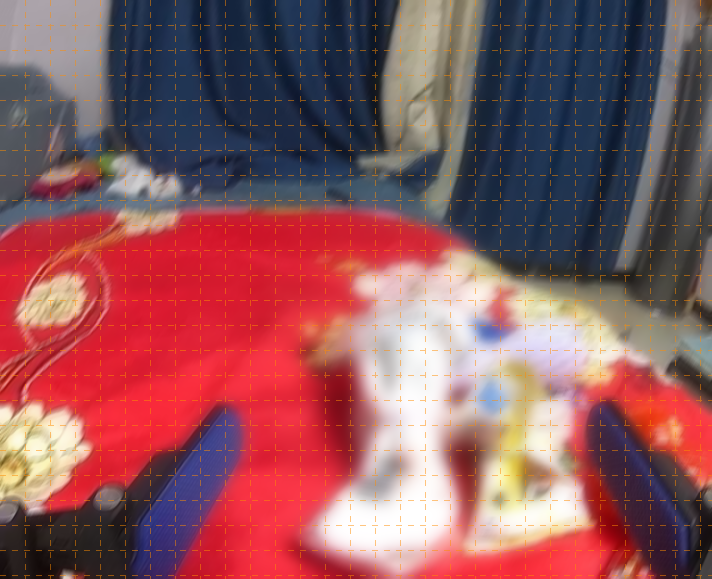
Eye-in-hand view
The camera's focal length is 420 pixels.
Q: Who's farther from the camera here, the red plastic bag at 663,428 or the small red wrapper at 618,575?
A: the red plastic bag
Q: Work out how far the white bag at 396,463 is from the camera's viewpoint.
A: approx. 0.18 meters
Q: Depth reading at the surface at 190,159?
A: approx. 1.38 meters
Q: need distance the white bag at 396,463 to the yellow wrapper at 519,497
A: approx. 0.09 meters
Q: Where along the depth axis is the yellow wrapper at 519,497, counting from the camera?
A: approx. 0.21 meters
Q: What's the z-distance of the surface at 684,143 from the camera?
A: approx. 1.73 meters
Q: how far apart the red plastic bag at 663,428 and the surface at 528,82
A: approx. 1.90 meters
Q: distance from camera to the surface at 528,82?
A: approx. 1.68 meters
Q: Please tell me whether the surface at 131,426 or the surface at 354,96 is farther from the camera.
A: the surface at 354,96
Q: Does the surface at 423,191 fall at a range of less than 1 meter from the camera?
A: no
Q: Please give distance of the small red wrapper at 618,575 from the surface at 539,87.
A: approx. 2.04 meters
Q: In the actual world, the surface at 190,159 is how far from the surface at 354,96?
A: approx. 0.70 meters
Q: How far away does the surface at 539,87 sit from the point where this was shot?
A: approx. 1.70 meters
